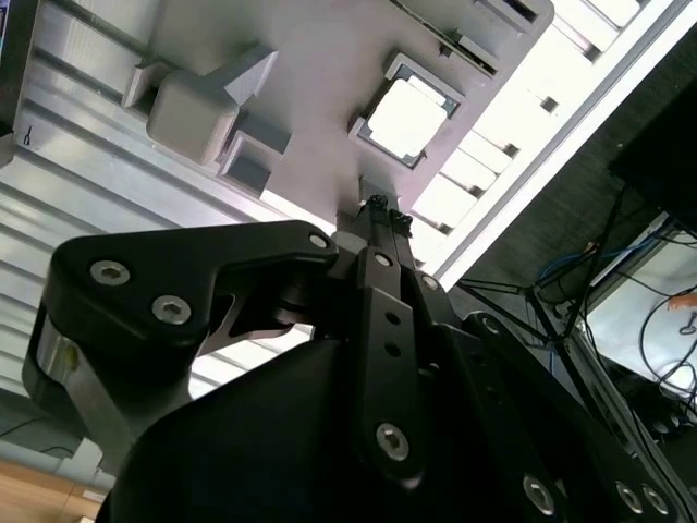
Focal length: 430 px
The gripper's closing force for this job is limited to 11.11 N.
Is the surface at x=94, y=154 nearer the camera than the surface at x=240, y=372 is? Yes
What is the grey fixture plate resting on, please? The slatted metal table
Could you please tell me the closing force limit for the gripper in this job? 11.11 N
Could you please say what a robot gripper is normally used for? Grasping and holding objects
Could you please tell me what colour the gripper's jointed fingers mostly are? The gripper's jointed fingers are mostly black.
